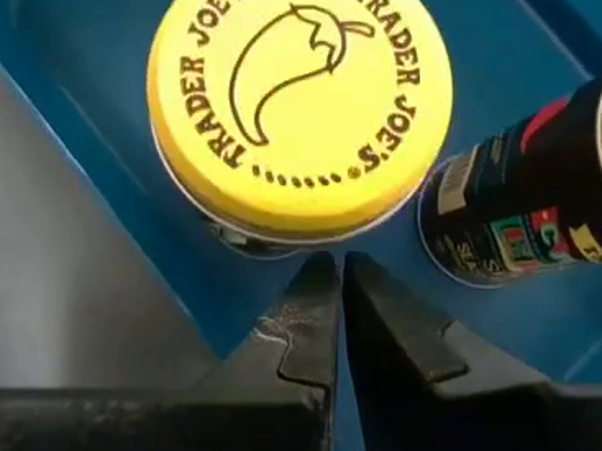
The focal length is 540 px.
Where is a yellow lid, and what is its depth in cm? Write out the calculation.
Position in the image: (301, 217)
Endpoints: (146, 93), (453, 93)
Size in pixels = 453 - 146 = 307 px
Real size: about 4.8 cm
Distance from the camera = focal length * real size / size in pixels = 540 * 4.8 / 307 = 8.4 cm
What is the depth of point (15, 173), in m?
0.180
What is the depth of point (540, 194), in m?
0.116
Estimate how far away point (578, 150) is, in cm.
10.2
